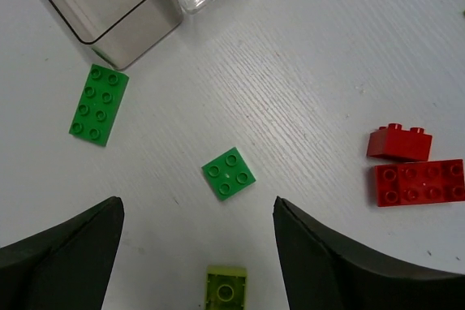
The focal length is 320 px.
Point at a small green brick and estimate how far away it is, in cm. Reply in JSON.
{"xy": [103, 92], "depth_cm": 26.4}
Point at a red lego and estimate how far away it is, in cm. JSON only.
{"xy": [392, 143], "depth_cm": 22.6}
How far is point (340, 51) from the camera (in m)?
0.260
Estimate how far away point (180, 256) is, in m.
0.269
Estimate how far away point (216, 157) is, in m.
0.268
